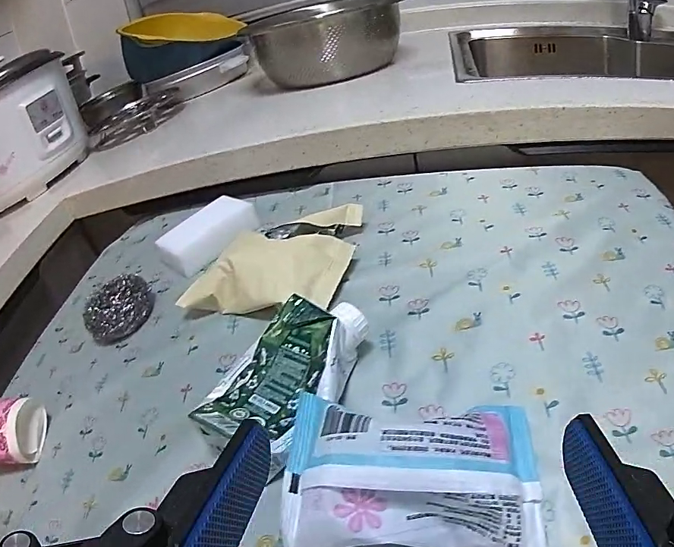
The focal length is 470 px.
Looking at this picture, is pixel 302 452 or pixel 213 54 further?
pixel 213 54

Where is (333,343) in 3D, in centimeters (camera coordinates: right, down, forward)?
(-0.2, 4.1, 27.9)

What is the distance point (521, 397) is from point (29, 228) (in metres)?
0.64

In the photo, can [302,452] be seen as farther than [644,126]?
No

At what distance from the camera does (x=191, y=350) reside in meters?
0.37

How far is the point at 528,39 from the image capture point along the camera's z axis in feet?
2.64

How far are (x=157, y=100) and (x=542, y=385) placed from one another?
83.1 centimetres

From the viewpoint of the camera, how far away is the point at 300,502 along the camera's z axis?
19.2 cm

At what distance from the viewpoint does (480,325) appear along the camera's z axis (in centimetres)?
30.6

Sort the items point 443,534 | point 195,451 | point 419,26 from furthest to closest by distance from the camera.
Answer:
1. point 419,26
2. point 195,451
3. point 443,534

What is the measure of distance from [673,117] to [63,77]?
2.958 ft

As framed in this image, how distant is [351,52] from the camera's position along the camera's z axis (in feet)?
2.06

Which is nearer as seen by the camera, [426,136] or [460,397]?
[460,397]

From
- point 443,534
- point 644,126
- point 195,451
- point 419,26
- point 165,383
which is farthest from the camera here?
point 419,26

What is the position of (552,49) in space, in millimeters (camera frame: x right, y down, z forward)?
(413, -462, 799)

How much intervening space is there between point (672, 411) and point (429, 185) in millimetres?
335

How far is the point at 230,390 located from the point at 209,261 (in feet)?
0.70

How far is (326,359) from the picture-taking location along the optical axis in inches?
10.82

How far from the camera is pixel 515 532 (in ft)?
0.59

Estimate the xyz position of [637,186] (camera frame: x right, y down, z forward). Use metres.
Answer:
(0.295, -0.093, 0.396)

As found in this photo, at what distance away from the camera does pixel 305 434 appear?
21.8 centimetres

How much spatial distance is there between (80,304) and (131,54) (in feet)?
1.89

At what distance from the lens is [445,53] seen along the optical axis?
69.0 centimetres
